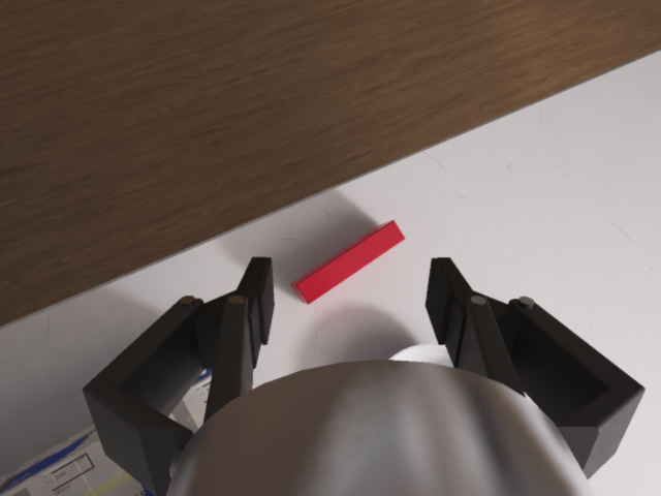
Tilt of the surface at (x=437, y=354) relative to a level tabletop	58 deg
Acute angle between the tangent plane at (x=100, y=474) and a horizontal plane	0 deg
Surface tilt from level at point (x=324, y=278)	0 deg
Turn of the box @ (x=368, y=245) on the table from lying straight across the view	33 deg
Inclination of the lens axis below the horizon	77 deg
